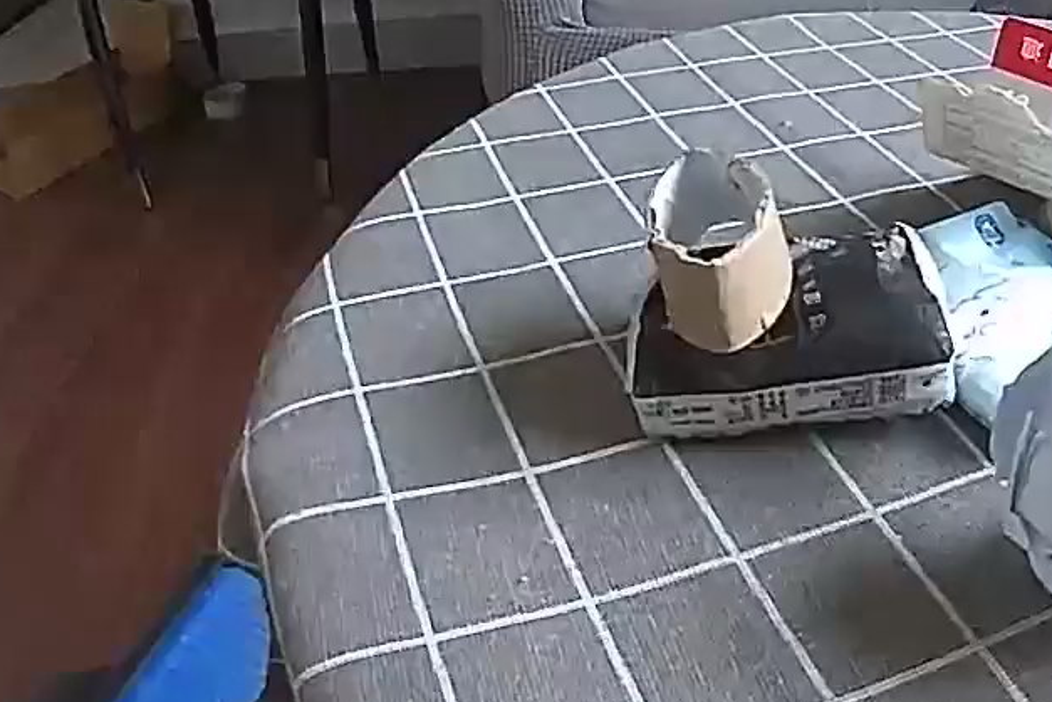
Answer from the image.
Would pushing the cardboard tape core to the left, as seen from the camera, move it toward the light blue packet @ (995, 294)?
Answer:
no
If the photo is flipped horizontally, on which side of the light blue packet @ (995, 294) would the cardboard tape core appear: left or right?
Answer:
right
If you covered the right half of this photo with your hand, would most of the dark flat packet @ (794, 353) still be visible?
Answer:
no
